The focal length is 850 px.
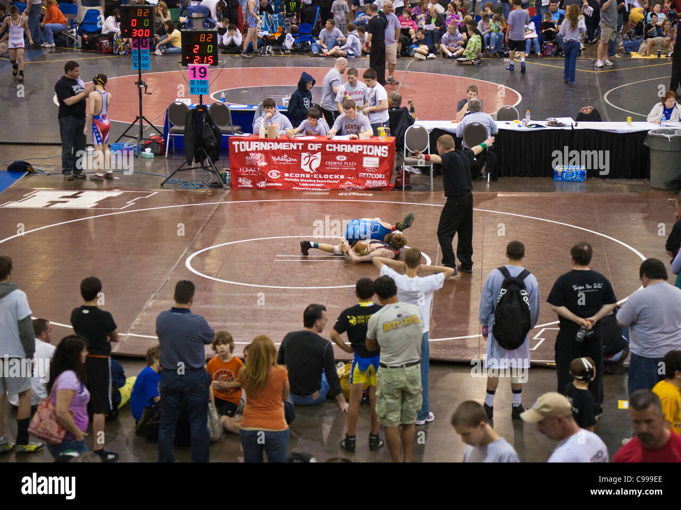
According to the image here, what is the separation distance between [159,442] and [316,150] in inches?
364

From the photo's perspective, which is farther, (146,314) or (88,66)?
(88,66)

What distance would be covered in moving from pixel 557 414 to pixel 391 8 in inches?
747

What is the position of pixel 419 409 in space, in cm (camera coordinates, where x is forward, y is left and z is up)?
(712, -66, -129)

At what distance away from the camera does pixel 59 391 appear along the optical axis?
6492 millimetres

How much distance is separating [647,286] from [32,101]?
18.1 m

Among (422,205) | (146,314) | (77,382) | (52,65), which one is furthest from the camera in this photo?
(52,65)

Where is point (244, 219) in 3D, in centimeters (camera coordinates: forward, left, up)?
(1392, 156, 58)

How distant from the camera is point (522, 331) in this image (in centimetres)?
768

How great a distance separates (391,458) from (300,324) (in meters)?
3.11

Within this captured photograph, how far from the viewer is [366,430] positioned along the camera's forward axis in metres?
7.90

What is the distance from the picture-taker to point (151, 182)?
16.1 meters

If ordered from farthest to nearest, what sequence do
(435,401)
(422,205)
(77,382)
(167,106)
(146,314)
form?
(167,106) > (422,205) > (146,314) > (435,401) > (77,382)

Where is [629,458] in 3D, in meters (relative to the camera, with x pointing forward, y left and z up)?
(5.32, -1.80, -1.27)

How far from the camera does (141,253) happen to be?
12.4 meters

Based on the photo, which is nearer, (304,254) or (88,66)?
(304,254)

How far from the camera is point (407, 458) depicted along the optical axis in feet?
23.4

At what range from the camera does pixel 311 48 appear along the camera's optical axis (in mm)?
27611

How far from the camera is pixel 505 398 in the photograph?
8.46 m

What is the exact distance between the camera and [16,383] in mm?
7461

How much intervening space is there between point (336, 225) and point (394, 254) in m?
2.03

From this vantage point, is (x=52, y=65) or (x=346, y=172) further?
(x=52, y=65)

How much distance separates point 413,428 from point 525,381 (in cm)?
178
